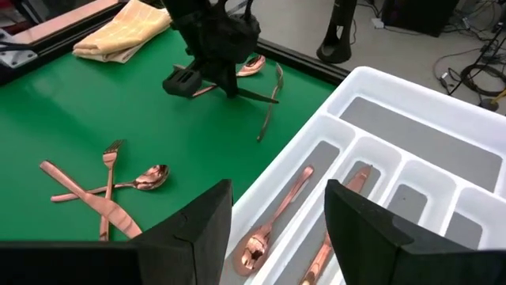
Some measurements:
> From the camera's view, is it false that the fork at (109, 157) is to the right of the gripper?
Yes.
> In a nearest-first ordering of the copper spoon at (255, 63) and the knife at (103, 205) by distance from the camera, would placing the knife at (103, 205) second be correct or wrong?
Wrong.
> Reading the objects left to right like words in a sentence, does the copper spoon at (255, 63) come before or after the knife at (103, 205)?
After.
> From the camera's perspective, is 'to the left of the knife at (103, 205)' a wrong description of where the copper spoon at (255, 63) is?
Yes.
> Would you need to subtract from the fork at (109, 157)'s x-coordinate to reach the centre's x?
No.
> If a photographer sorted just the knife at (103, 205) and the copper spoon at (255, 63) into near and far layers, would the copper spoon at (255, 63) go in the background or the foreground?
The background.
